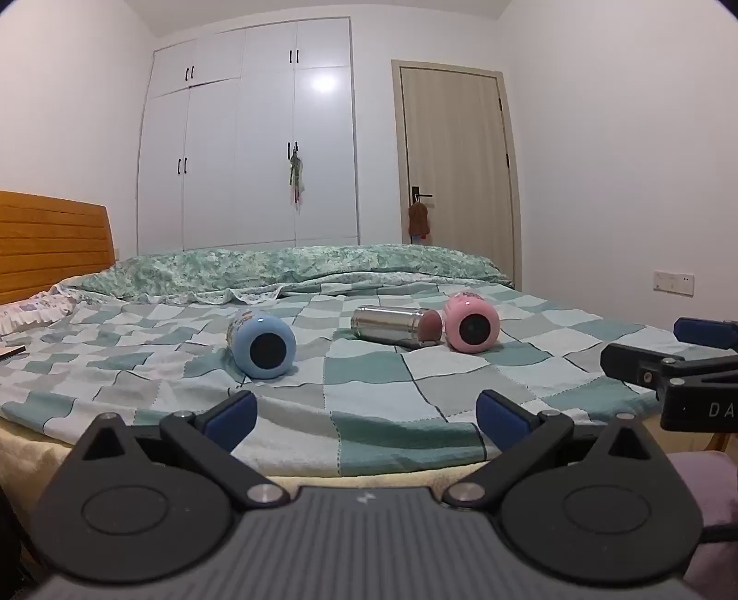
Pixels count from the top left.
Give a pixel on the checkered bed cover, and its distance along the optical axis in mm.

column 369, row 369, 415 millimetres

Point to the steel cup, then give the depth in mm.

column 392, row 326, 519 millimetres

Work out how far the blue cup near column 262, row 344 is from point column 590, row 305. A rough figure will do. Use a full sentence.

Between the blue cup near column 262, row 344 and point column 590, row 305, the distance is 1922 millimetres.

which one is more distant point column 77, row 385 or point column 540, row 285
Use a full sentence.

Between point column 77, row 385 and point column 540, row 285, the one lying at greater depth is point column 540, row 285.

